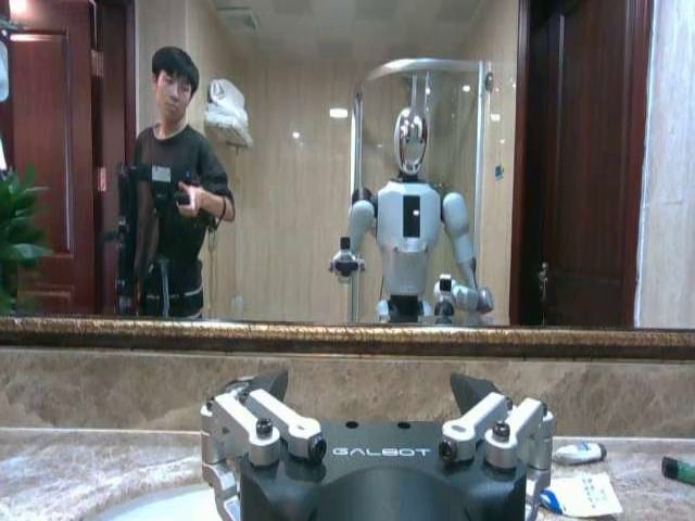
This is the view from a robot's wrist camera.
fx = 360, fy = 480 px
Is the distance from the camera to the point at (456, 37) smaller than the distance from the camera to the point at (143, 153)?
no
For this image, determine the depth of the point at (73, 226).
approximately 201 cm
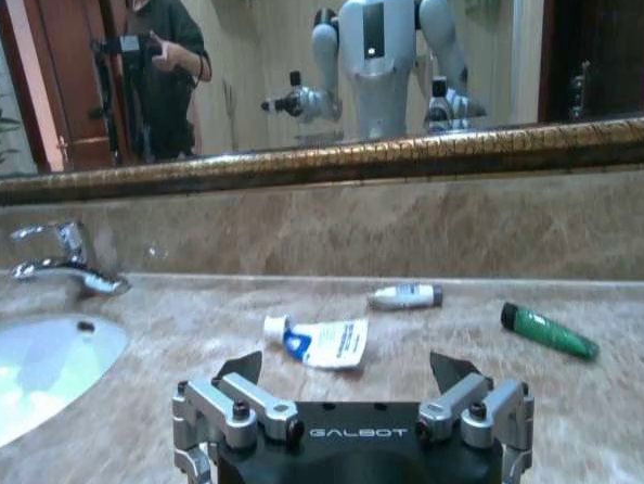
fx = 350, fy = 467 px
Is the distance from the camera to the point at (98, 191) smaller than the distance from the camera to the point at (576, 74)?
yes
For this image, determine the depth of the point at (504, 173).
approximately 51 cm
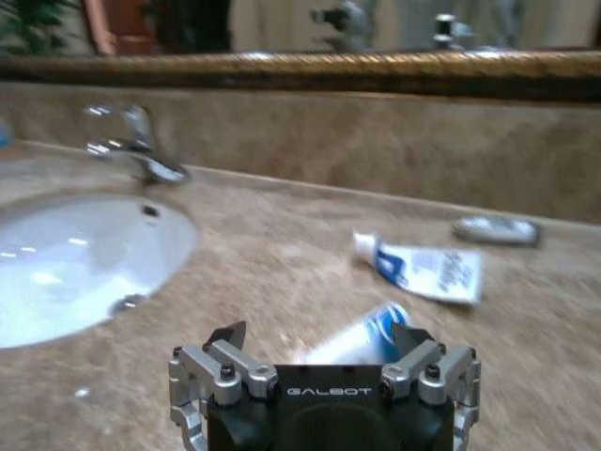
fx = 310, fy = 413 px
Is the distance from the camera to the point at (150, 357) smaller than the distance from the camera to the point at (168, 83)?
yes
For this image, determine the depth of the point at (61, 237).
approximately 55 cm
